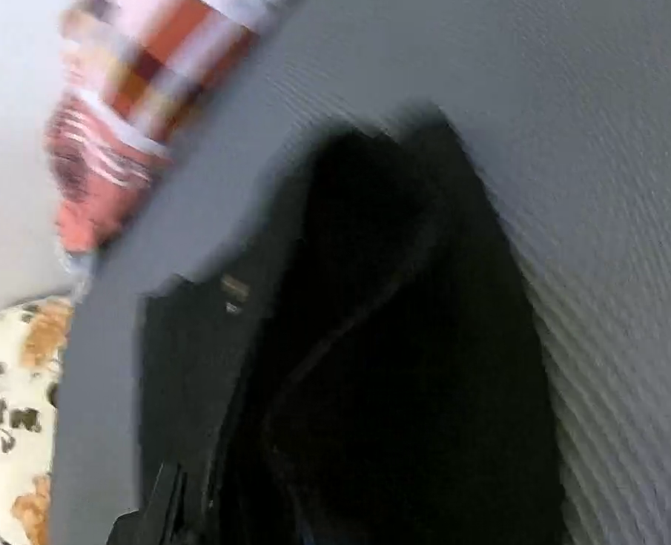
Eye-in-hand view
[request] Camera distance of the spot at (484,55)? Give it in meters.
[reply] 0.203 m
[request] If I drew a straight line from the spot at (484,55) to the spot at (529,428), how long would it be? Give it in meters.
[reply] 0.172 m
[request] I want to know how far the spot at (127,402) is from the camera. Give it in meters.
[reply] 0.442 m
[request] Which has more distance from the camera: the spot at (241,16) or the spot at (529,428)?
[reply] The spot at (241,16)
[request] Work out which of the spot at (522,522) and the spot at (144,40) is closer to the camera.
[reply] The spot at (522,522)
